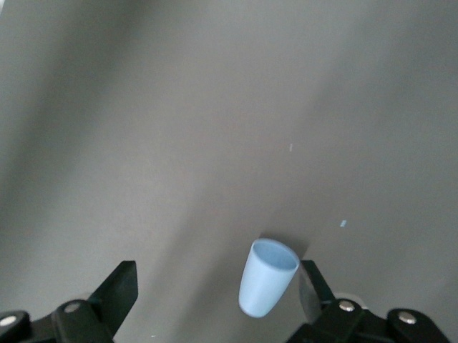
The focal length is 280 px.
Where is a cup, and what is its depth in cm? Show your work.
Location: (260, 271)
Edges: (246, 313), (281, 243)
Size in the image = sqrt((281 - 246)^2 + (313 - 243)^2) = 78 px
Physical size ≈ 12.3 cm
Distance = focal length * physical size / size in the image = 280 * 12.3 / 78 = 44.2 cm
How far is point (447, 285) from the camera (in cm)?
46.4
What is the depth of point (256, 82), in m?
0.422
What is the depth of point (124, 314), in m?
0.136
